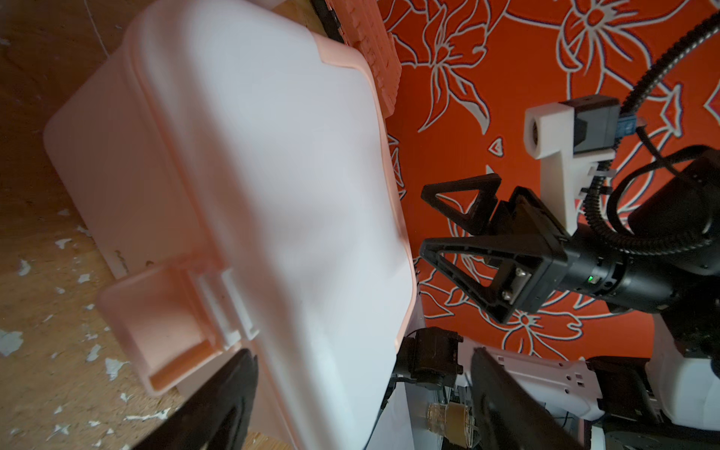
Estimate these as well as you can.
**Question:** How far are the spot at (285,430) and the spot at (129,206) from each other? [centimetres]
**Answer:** ~12.5 cm

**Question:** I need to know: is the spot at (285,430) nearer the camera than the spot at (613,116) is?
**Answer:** Yes

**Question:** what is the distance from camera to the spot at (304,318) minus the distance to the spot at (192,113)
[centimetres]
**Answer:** ~2.3 cm

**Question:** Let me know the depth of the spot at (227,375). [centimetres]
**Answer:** ~7.8 cm

